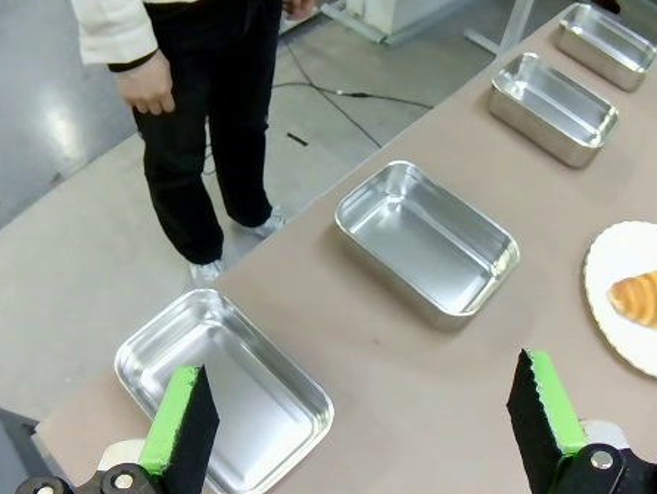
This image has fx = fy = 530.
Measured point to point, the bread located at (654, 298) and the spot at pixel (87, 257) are 61.6 inches apart.
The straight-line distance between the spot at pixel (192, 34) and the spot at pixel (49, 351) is 42.7 inches.
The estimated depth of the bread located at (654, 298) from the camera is 21.5 inches.
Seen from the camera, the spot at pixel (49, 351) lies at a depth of 56.0 inches.
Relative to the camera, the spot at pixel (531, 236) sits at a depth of 24.7 inches.
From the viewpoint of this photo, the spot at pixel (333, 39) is 89.0 inches away.
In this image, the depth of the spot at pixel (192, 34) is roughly 32.0 inches.
